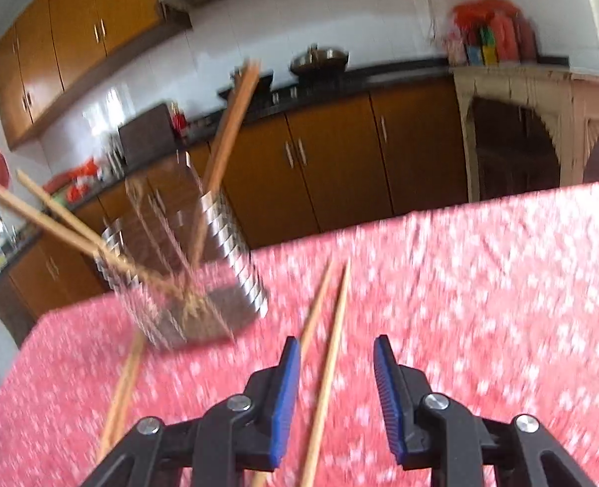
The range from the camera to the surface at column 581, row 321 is 16 cm.
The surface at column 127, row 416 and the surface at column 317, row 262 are 27 cm apart.
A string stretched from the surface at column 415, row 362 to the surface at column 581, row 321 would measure 15 cm.
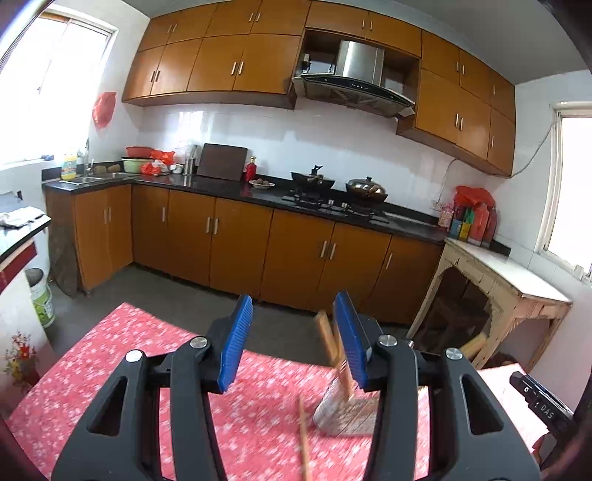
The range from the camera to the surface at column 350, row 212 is 147 cm.
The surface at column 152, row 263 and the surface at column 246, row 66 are 168 cm apart.
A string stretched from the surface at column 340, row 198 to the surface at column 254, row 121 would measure 98 cm.
